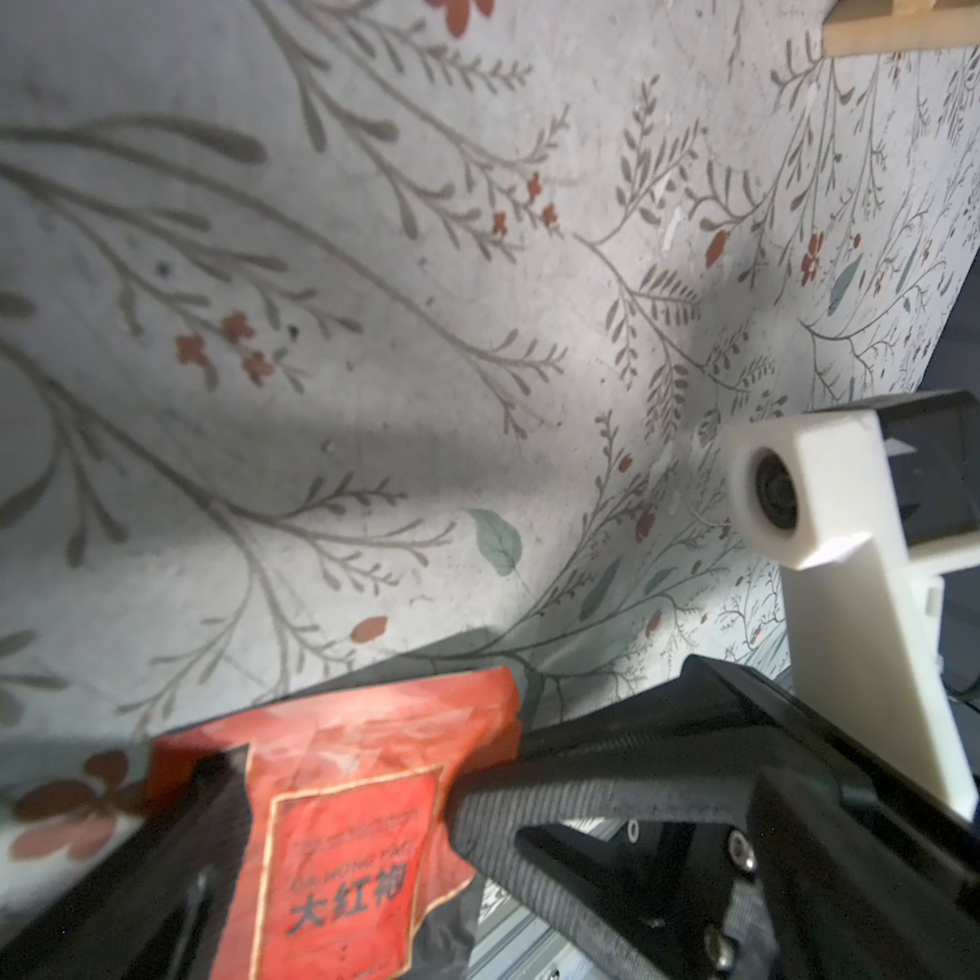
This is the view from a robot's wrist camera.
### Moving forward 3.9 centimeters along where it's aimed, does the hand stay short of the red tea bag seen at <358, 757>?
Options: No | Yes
No

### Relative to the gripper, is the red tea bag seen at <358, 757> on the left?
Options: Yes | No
Yes

